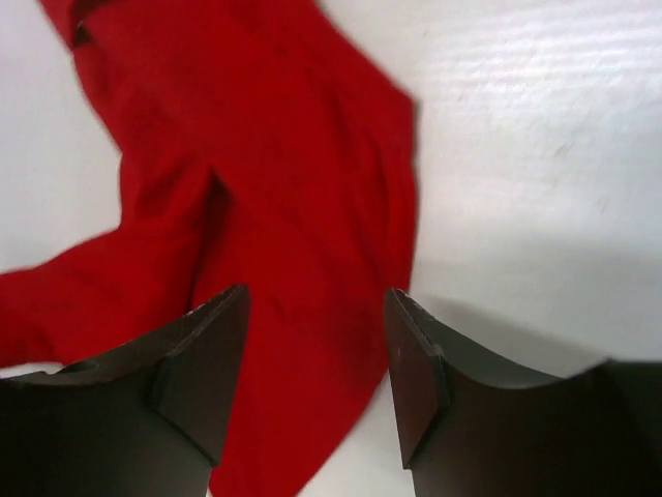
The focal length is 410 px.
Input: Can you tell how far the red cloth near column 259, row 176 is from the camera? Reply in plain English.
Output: The camera's distance to the red cloth near column 259, row 176 comes out to 20.8 cm.
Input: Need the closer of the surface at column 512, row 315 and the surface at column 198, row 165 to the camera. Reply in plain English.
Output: Of the two, the surface at column 512, row 315 and the surface at column 198, row 165, the one nearest the camera is the surface at column 512, row 315.
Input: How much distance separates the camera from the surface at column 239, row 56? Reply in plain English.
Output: The camera's distance to the surface at column 239, row 56 comes out to 20.6 cm.
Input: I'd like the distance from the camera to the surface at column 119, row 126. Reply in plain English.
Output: In camera coordinates, the surface at column 119, row 126 has a depth of 24.6 cm.
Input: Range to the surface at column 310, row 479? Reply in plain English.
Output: The distance from the camera to the surface at column 310, row 479 is 24.3 cm.
